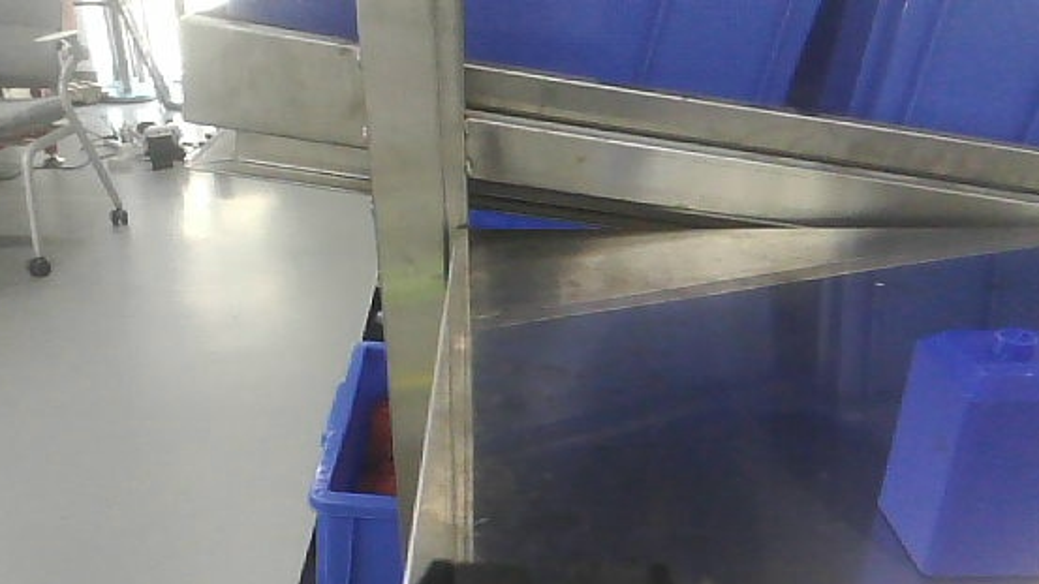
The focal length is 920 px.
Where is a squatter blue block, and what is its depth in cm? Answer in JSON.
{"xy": [1002, 414], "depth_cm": 27.1}
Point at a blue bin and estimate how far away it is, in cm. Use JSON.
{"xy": [359, 553], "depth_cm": 91.2}
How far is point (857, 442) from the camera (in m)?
0.370
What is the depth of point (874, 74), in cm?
66.7
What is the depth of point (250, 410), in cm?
206.5
